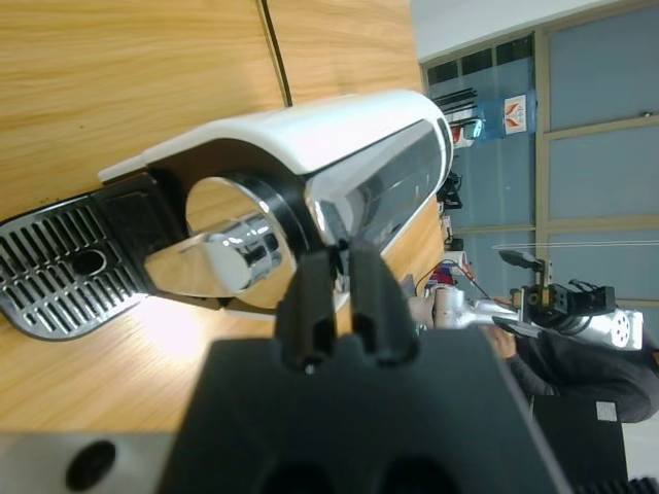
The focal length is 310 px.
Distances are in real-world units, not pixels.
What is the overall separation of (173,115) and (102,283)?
0.165 m

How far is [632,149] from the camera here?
216.9cm

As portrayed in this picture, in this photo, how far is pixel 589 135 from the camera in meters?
2.254

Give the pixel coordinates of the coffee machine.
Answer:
[310,166]

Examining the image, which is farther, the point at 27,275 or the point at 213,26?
the point at 213,26

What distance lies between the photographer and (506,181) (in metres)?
2.634

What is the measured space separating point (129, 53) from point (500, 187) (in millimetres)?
2957

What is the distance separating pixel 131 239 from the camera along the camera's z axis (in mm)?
216

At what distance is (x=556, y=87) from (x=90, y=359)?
9.966ft

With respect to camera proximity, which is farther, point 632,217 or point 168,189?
point 632,217

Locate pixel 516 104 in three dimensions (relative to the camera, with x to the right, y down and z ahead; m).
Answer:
(1.385, -1.253, 2.343)

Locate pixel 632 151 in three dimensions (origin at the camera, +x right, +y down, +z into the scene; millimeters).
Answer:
(2159, -840, 2171)

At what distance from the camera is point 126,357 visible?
0.825 ft

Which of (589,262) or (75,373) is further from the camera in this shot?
(589,262)

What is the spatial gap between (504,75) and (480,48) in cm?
27.1

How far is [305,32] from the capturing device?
431 millimetres

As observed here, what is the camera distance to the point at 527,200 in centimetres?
261.7

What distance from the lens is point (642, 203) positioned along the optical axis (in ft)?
7.418
